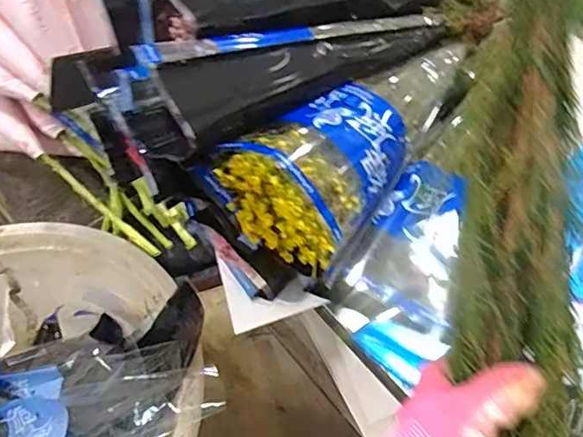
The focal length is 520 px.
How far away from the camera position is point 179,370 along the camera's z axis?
0.872m

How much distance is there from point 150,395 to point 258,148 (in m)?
0.517

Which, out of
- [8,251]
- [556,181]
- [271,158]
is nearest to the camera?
[556,181]

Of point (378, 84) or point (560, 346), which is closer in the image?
point (560, 346)

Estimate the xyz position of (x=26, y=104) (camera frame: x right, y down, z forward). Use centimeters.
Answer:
(-75.5, -32.7, 157.8)

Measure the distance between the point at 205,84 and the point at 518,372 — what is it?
1.554 feet

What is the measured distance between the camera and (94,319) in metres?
1.161

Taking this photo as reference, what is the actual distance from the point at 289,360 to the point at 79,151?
0.904 meters

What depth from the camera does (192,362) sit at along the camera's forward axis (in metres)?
0.874

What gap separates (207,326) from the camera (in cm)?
150.9

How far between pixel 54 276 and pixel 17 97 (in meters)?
0.682

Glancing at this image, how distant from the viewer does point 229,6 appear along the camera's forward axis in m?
0.690

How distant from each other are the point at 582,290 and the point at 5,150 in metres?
1.610

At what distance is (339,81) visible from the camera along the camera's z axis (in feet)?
2.404

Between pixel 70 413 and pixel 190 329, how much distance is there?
286mm

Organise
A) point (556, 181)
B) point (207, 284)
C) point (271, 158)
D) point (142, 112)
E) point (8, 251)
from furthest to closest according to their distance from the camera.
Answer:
point (207, 284) > point (8, 251) > point (142, 112) > point (271, 158) > point (556, 181)

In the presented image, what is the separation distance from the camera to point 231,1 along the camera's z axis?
0.693 metres

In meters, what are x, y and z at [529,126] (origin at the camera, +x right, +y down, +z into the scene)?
(0.119, -0.046, 0.250)

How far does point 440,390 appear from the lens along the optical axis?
270mm

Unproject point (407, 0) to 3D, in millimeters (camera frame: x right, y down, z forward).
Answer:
(195, -366, 861)

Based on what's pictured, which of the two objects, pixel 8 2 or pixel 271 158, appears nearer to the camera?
pixel 271 158

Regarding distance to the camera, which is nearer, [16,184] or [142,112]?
[142,112]

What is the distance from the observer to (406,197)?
2.365ft
